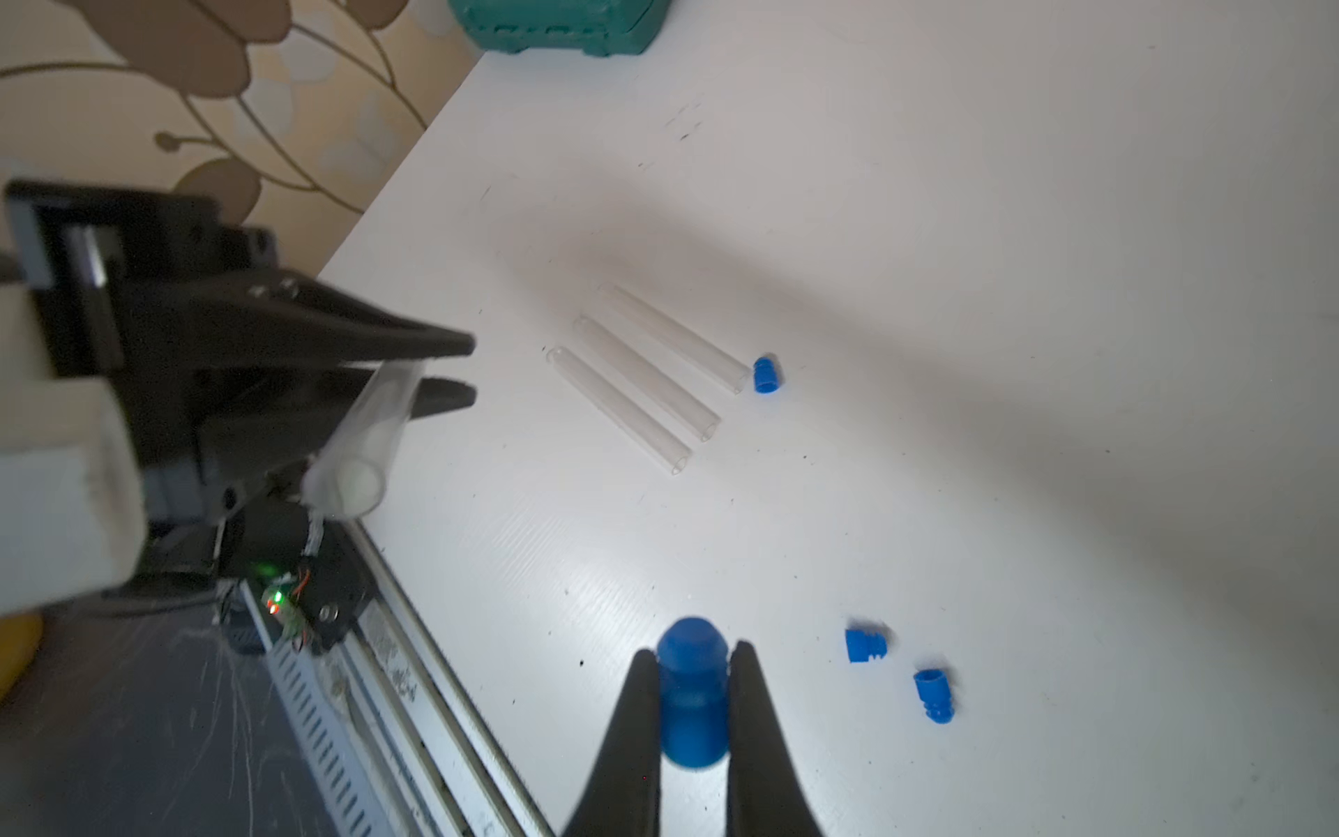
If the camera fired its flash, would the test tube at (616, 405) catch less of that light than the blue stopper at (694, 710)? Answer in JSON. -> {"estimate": "yes"}
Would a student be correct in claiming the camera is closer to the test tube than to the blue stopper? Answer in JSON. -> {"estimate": "no"}
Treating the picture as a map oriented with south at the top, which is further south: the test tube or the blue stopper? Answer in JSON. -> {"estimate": "the test tube"}
